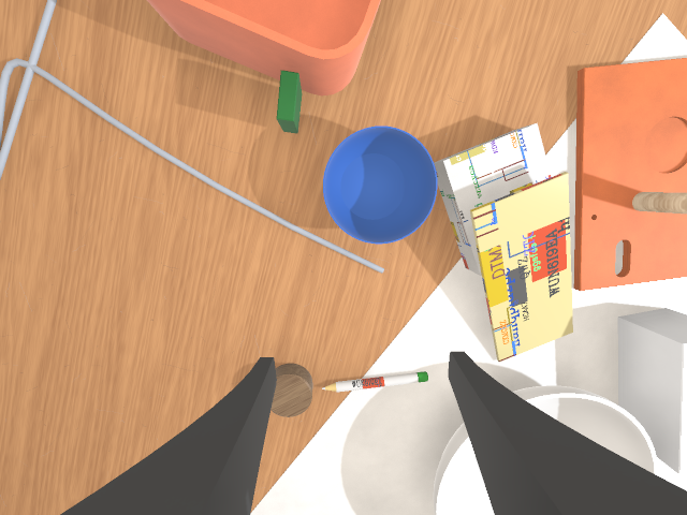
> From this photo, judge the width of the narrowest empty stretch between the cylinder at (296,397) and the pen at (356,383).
0.9 cm
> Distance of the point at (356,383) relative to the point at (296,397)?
6.1 cm
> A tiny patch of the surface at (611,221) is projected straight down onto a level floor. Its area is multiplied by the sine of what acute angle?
90°
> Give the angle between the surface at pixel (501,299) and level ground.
17°
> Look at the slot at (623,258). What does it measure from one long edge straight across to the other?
1.6 cm
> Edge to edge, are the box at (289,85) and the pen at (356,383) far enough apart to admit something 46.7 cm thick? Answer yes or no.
no
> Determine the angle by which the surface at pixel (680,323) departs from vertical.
0°
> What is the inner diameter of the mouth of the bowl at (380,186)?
9.0 cm
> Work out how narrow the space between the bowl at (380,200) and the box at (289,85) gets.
3.5 cm
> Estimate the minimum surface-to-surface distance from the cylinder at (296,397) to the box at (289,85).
21.7 cm
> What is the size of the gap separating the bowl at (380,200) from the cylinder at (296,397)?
14.2 cm
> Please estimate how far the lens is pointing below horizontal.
78°
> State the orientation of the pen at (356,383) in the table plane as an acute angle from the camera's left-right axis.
5°
